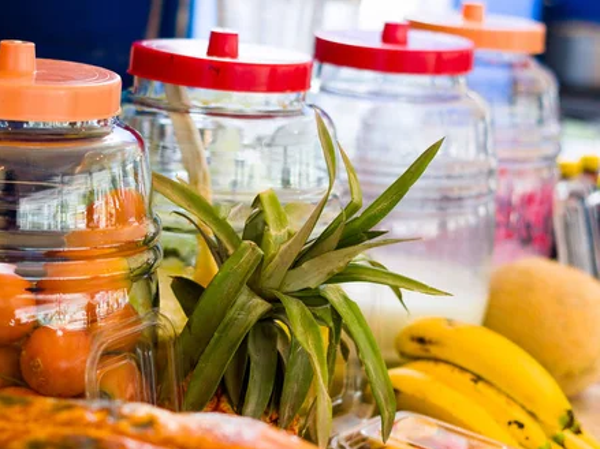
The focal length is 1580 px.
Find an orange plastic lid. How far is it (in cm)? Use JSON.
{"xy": [15, 88], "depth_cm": 111.0}
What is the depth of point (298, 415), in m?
1.247
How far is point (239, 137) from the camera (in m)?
1.456
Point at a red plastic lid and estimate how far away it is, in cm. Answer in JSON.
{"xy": [220, 64], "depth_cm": 134.5}
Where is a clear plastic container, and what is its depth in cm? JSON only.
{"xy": [11, 219], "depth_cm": 114.8}
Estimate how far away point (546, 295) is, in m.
1.705
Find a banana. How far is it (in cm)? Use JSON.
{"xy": [491, 365], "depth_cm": 151.0}
